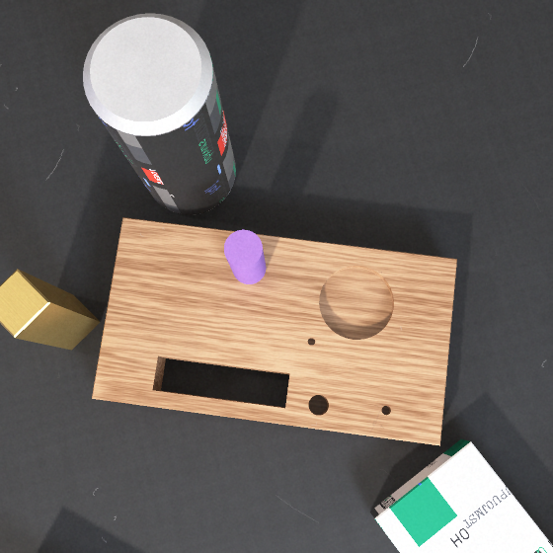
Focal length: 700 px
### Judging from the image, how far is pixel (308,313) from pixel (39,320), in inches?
roughly 5 inches

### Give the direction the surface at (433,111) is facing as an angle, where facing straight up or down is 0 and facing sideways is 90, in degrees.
roughly 0°

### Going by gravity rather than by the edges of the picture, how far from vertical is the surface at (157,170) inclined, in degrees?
roughly 0°

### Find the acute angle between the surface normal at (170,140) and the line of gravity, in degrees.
roughly 90°

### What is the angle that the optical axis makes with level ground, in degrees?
roughly 80°

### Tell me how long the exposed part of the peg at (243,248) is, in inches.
roughly 2 inches

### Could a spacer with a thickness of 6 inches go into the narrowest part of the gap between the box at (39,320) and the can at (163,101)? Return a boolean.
false

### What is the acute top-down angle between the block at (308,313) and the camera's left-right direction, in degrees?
roughly 8°

